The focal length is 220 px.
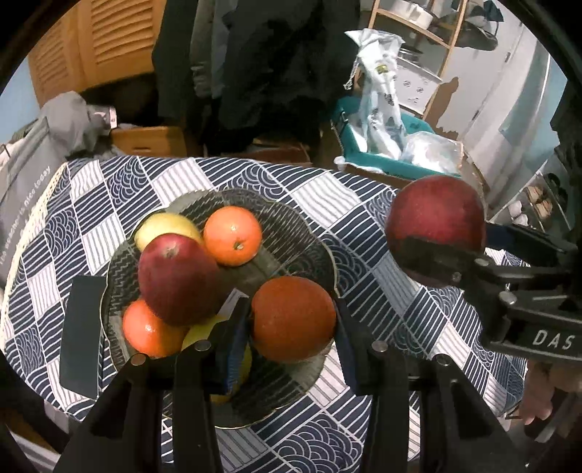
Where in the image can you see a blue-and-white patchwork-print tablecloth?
[364, 204]

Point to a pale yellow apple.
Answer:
[164,227]

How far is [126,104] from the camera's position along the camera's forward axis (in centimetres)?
53.8

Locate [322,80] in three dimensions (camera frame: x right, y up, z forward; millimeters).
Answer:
(78, 395, 423)

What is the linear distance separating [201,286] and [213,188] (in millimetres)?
185

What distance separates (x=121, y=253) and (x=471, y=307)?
53.4 centimetres

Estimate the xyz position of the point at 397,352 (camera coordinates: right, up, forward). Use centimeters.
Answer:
(4.0, -4.0, 7.0)

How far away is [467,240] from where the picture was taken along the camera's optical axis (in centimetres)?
9.2

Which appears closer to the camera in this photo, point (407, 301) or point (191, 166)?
point (407, 301)

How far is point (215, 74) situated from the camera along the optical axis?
35.8 centimetres

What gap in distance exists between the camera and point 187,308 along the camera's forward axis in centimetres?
14.3

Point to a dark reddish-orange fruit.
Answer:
[293, 320]

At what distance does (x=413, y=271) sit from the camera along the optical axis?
0.107 m

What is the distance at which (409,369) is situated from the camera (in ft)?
0.213

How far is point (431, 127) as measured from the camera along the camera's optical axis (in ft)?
4.413

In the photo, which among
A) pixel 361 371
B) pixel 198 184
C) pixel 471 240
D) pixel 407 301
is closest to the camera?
pixel 361 371

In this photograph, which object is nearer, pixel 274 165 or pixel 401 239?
pixel 401 239

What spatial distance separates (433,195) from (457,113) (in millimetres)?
1931

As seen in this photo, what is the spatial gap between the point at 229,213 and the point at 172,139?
0.604m

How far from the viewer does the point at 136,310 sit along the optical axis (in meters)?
0.156

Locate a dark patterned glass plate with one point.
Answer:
(291, 222)

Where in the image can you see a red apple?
(175, 277)
